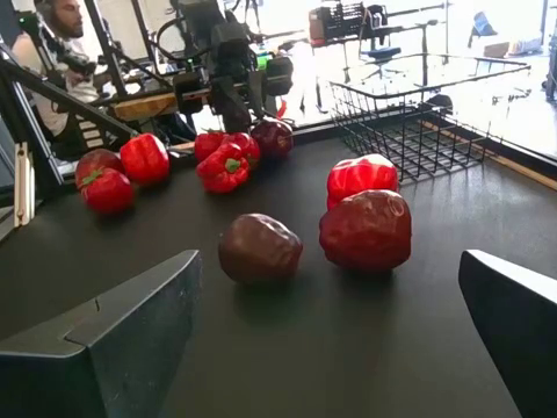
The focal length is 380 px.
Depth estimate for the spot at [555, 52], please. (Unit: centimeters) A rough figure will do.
Somewhere near 331 centimeters.
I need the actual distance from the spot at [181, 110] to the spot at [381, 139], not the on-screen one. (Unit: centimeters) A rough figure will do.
Around 35 centimeters, point to point.
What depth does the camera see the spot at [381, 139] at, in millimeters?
Approximately 673 millimeters.
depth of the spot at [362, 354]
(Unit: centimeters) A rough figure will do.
It's 28 centimeters away.
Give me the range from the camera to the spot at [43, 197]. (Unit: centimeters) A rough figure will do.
I'd estimate 73 centimeters.
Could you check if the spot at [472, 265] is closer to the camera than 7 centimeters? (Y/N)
N
